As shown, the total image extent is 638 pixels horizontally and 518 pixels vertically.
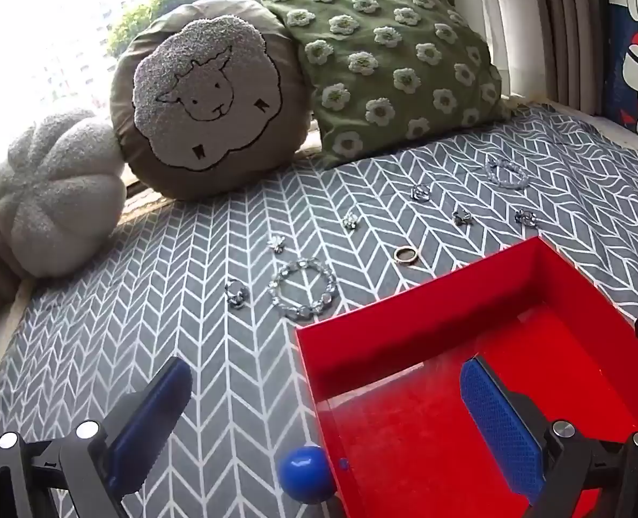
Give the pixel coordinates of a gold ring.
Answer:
[407, 255]

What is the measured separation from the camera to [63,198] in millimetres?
407

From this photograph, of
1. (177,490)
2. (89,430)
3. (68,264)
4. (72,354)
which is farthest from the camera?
(68,264)

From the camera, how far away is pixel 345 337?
218 millimetres

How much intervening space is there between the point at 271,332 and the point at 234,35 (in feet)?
1.440

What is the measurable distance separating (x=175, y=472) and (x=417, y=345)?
20.8cm

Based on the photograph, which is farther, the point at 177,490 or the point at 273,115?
the point at 273,115

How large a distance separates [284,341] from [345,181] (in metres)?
0.262

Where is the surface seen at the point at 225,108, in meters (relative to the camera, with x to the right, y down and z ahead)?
(-0.141, -0.228, 0.447)

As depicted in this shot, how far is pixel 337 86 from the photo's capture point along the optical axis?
0.458 m

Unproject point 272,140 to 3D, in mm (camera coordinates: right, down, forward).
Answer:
(-74, -190, 501)

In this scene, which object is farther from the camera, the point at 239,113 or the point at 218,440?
the point at 239,113

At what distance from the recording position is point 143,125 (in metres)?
0.440

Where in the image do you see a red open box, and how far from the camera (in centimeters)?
(430, 317), 22.9 centimeters

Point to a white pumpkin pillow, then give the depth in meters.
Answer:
(54, 193), 0.403 meters

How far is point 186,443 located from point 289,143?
0.463 meters

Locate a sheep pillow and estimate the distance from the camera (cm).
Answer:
(204, 97), 43.2 cm

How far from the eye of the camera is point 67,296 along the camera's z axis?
41.3cm

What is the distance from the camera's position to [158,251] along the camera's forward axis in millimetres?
435

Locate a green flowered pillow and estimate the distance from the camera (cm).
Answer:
(387, 65), 44.6 cm

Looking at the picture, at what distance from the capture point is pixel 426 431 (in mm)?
181

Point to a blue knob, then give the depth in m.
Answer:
[307, 472], 0.144 m

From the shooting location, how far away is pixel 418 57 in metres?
0.446
